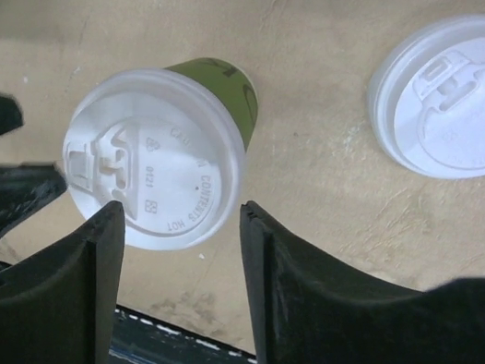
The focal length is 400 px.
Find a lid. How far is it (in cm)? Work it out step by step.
Location: (467, 86)
Edge pixels: (467, 16), (467, 176)
Apparent size = 176 − 16 = 160 px
Physical size ≈ 8.5 cm
Depth = focal length × physical size / apparent size = 400 × 8.5 / 160 = 21.2 cm
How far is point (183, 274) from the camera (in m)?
0.366
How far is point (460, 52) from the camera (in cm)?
19.2
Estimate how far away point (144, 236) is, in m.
0.193
